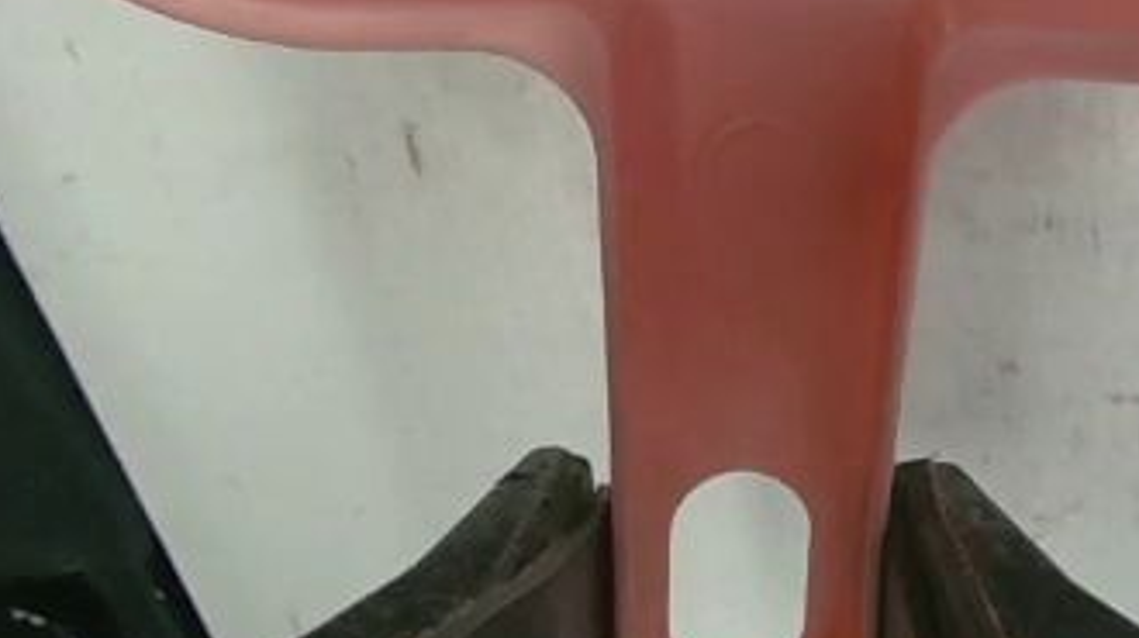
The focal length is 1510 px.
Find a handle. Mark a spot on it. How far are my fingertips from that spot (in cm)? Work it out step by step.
Where the fingertips would meet: at (738, 482), depth ≈ 14.9 cm
Handle: at (764, 67), depth ≈ 12.0 cm
Ahead = object depth - fingertip depth = 12.0 - 14.9 = -2.9 cm
Right of the fingertips ≈ 0.3 cm
Down from the fingertips ≈ -3.7 cm
Distance = √(ahead² + right² + down²) = √((-2.9)² + 0.3² + (-3.7)²) = 4.7 cm
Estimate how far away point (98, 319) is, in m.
0.19
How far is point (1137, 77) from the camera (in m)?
0.12
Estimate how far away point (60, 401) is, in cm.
20.5
